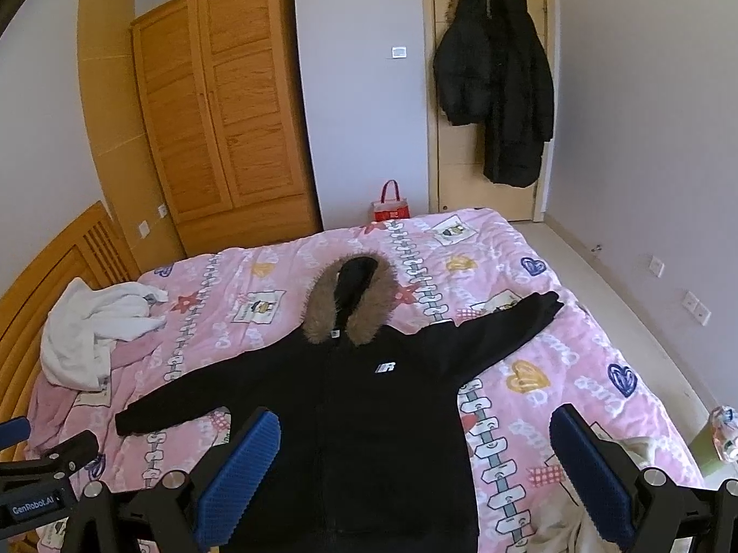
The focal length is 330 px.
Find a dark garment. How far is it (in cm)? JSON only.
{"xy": [521, 112], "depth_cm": 174.1}
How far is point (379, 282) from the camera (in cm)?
106.8
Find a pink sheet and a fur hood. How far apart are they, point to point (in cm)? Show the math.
Pink sheet: at (232, 313), depth ≈ 113.7 cm
Fur hood: at (353, 295), depth ≈ 106.5 cm
Offset across the image ≈ 49.8 cm
Depth offset = 113.7 - 106.5 = 7.2 cm
Straight-line distance = sqrt(offset across the image^2 + depth offset^2) = sqrt(49.8^2 + 7.2^2) = 50.3 cm
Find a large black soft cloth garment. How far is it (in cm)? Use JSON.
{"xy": [367, 481], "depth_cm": 65.0}
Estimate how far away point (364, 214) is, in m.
2.30
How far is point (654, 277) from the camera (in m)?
1.52
